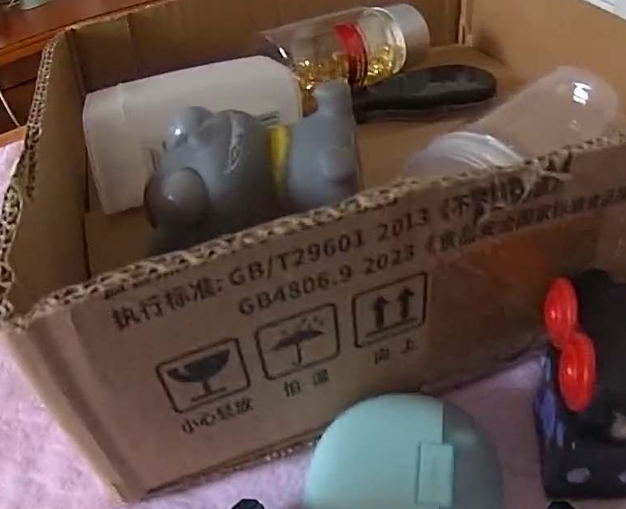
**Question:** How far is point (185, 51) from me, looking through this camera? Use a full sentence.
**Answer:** As far as I can tell, point (185, 51) is 32.9cm from the camera.

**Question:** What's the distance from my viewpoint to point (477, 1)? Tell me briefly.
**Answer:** In camera coordinates, point (477, 1) has a depth of 35.2cm.

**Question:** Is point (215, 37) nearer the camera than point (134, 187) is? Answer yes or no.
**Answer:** No.

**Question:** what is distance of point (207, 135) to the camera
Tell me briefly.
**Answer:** In camera coordinates, point (207, 135) has a depth of 17.9cm.

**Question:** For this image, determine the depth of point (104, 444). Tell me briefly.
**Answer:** From the viewpoint of this photo, point (104, 444) is 13.9cm away.

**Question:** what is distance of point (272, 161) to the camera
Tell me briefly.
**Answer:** Point (272, 161) sits 18.3cm from the camera.

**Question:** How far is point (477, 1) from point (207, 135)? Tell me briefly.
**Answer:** distance from point (477, 1) to point (207, 135) is roughly 25.1cm

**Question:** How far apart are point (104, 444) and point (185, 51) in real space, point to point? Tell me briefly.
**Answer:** Point (104, 444) and point (185, 51) are 25.0cm apart.

